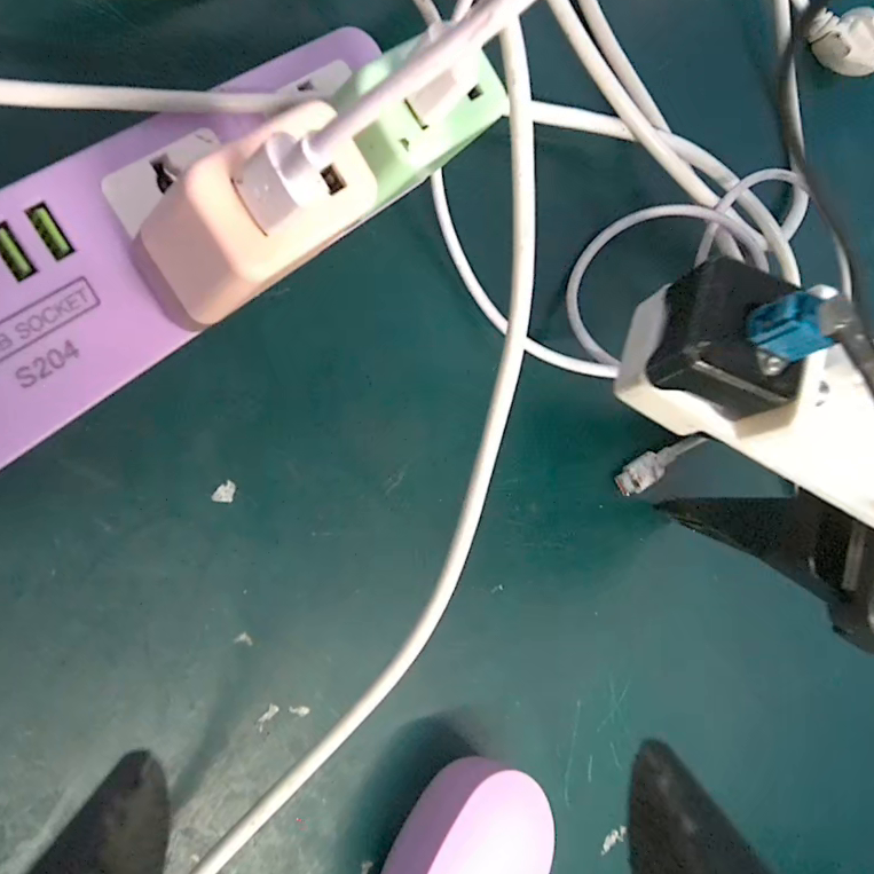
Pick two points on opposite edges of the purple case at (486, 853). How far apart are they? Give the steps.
Physical size ≈ 5.0 cm
Edge pixels: (387, 853), (553, 853)
Size in the image = 553 - 387 = 166 px
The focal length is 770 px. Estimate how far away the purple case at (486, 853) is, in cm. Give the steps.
Distance = focal length * physical size / size in the image = 770 * 5.0 / 166 = 23.2 cm
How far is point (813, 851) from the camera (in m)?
0.333
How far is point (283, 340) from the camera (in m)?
0.231
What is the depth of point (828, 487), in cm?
21.0
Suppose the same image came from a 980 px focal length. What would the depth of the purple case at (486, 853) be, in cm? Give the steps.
Distance = focal length * physical size / size in the image = 980 * 5.0 / 166 = 29.5 cm
